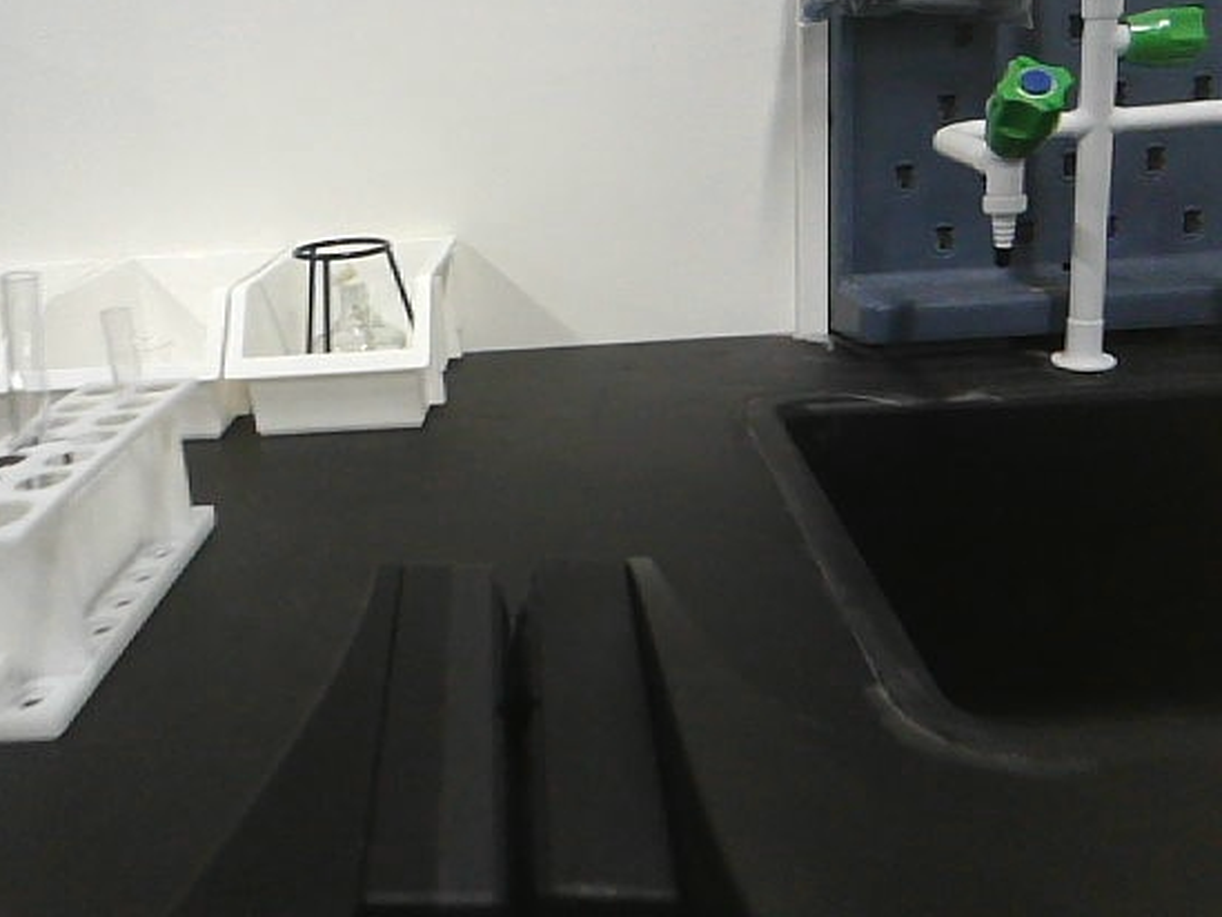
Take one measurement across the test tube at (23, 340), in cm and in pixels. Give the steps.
Physical size ≈ 9.1 cm
Edges: (19, 271), (31, 445)
Size in pixels = √((31 − 19)² + (445 − 271)²) = 174 px
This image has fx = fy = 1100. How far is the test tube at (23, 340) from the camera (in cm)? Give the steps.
Depth = focal length × physical size ÷ size in pixels = 1100 × 9.1 ÷ 174 = 57.5 cm
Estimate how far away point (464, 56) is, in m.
0.99
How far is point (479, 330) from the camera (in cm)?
105.6
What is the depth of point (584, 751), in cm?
8.8
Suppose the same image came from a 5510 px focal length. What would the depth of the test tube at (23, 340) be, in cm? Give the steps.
Depth = focal length × physical size ÷ size in pixels = 5510 × 9.1 ÷ 174 = 288.2 cm
